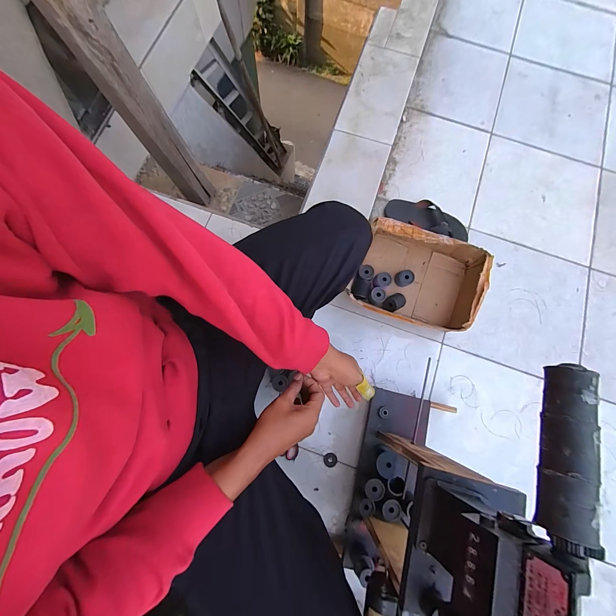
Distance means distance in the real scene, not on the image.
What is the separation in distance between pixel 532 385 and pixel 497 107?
0.996m

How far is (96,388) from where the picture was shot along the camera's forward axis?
0.773ft

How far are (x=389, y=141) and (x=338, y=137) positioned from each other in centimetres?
16.9

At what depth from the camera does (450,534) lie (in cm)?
35.2

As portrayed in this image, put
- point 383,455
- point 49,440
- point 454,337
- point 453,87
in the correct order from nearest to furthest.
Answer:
point 49,440
point 383,455
point 454,337
point 453,87

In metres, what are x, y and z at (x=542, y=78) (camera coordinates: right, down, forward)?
(0.916, -0.895, 1.114)

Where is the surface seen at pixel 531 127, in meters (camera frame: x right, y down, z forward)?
(0.831, -0.669, 1.059)

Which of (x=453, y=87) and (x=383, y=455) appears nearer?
(x=383, y=455)

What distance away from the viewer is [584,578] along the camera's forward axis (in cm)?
22.6

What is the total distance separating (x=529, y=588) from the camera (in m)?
0.243

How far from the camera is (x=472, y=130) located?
40.65 inches

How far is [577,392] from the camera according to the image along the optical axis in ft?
0.875

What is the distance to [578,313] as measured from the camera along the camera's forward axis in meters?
0.878

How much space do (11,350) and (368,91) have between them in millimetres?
1222

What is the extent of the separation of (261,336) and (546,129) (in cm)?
134.3

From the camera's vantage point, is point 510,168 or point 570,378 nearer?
point 570,378

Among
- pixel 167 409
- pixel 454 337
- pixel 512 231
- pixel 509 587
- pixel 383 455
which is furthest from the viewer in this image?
pixel 512 231

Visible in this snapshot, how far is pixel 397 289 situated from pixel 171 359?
2.189ft

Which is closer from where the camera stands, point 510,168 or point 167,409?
point 167,409

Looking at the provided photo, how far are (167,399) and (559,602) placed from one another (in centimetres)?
41.8

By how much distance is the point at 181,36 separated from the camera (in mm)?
1123

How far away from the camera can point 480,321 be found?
2.833 feet

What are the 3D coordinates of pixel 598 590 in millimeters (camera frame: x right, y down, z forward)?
(717, 696, 703)
